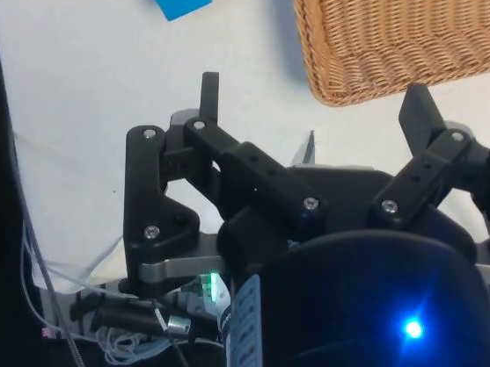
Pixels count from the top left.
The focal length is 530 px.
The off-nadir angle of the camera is 42 degrees.
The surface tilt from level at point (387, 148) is 0 degrees.
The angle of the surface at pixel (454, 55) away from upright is 22 degrees.
